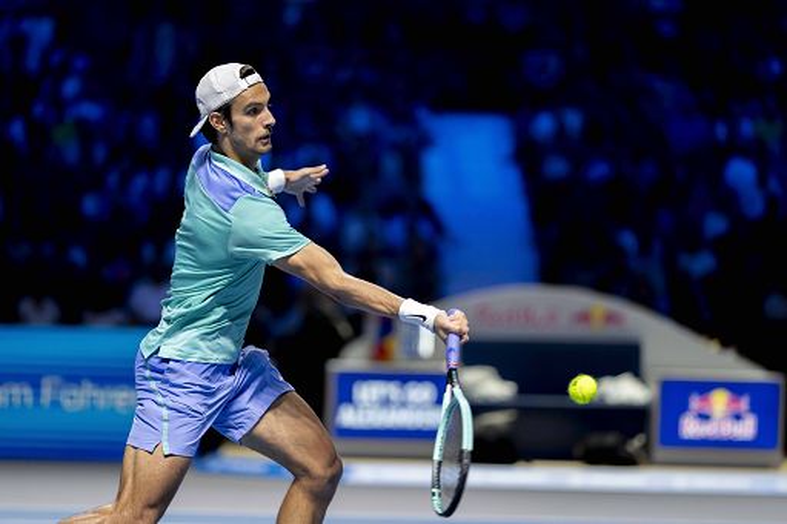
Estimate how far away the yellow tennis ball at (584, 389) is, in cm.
1168.7
